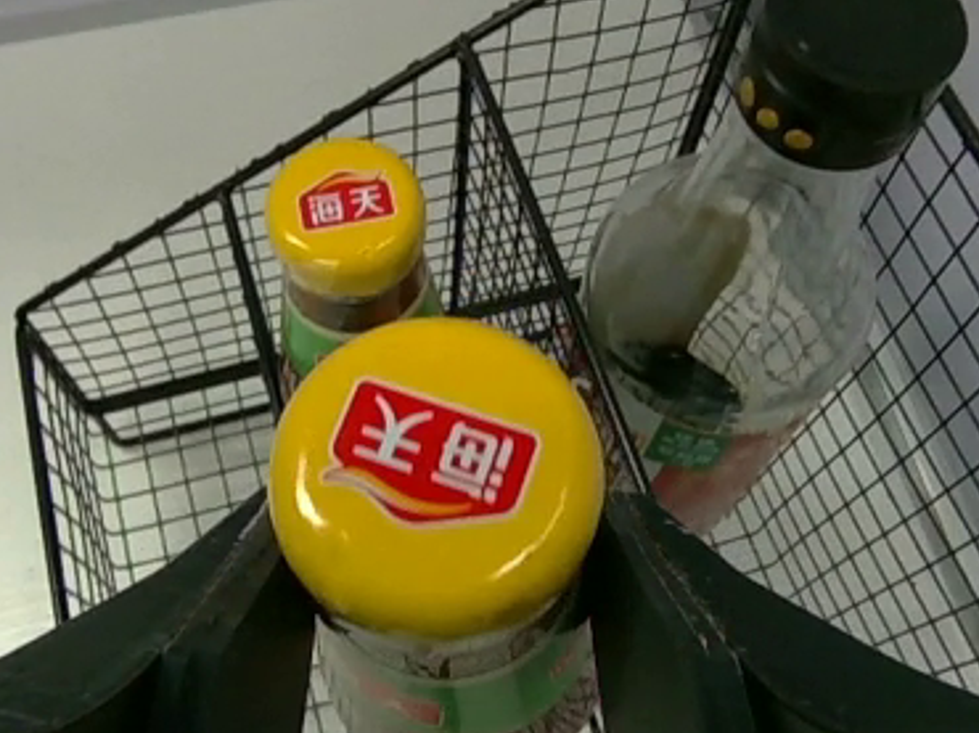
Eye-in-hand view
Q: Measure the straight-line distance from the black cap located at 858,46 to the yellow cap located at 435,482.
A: Just about 10.0 centimetres.
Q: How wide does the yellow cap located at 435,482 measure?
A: Something like 3.3 centimetres.
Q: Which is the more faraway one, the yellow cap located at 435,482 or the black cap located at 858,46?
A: The black cap is further away.
